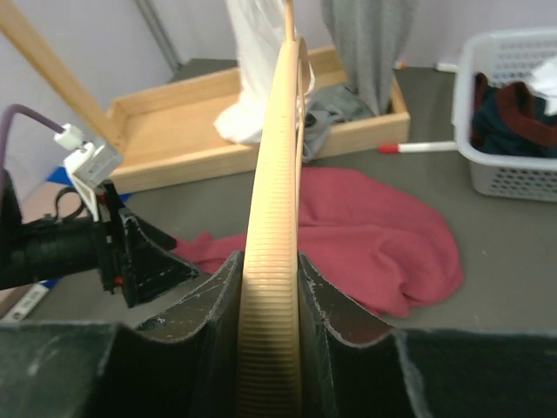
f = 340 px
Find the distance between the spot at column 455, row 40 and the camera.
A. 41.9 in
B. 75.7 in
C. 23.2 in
C.
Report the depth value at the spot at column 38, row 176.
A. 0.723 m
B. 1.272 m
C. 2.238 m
A.
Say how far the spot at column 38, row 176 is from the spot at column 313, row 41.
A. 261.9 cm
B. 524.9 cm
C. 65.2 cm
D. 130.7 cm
C.
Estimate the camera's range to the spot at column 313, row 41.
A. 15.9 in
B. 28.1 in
B.
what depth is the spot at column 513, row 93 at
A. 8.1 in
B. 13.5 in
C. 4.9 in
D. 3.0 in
B.
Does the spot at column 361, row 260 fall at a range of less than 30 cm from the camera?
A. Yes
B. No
B.
